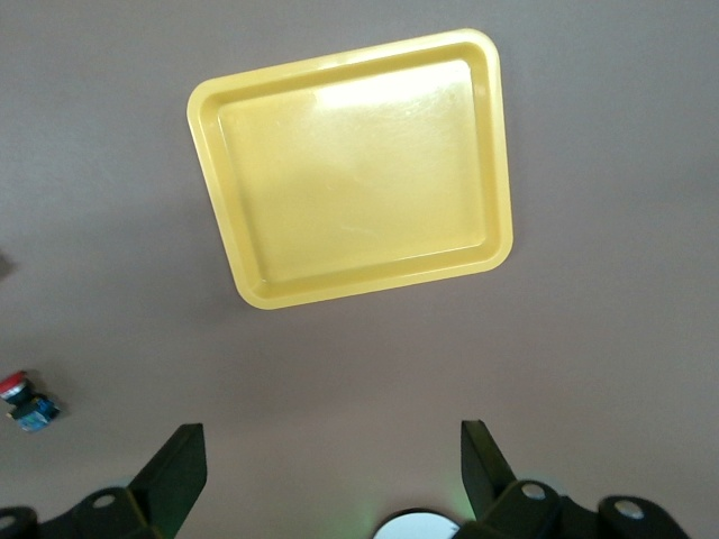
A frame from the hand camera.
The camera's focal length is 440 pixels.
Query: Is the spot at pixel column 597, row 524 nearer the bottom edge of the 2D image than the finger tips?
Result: Yes.
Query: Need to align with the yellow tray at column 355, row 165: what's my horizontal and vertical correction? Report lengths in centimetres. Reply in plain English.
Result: Lining up the fingers on the yellow tray at column 355, row 165 means moving them 0.6 cm right and 14.2 cm up.
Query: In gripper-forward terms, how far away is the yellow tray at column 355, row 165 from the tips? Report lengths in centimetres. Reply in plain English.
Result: To be level with the yellow tray at column 355, row 165, the gripper must still advance 36.0 cm.
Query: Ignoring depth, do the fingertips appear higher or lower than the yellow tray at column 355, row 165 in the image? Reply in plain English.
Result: The fingertips are lower in the image.
